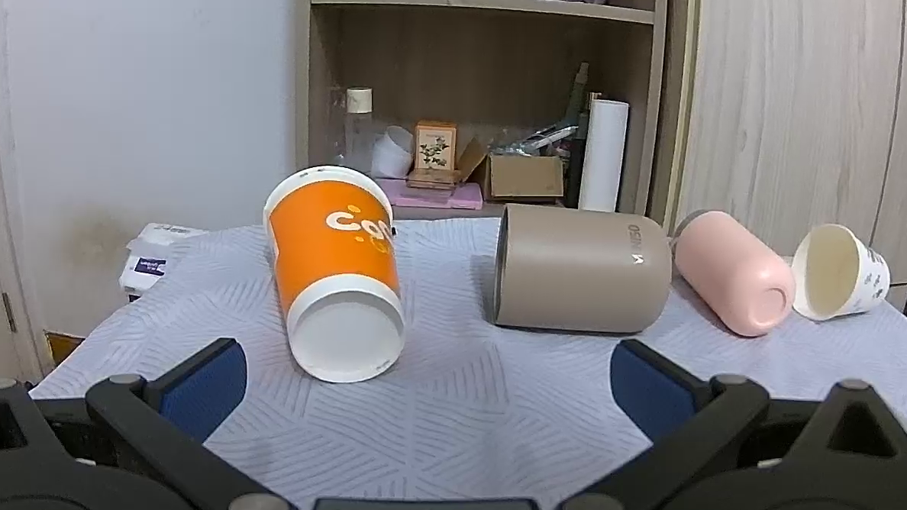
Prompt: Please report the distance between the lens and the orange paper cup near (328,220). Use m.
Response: roughly 0.327 m

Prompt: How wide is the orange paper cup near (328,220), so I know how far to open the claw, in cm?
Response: roughly 6.6 cm

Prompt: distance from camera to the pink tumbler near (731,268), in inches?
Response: roughly 13.6 in

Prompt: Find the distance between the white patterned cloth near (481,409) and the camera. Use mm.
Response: roughly 273 mm

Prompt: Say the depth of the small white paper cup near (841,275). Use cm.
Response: roughly 34.4 cm

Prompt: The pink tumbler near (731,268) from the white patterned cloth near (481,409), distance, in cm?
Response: roughly 20.2 cm

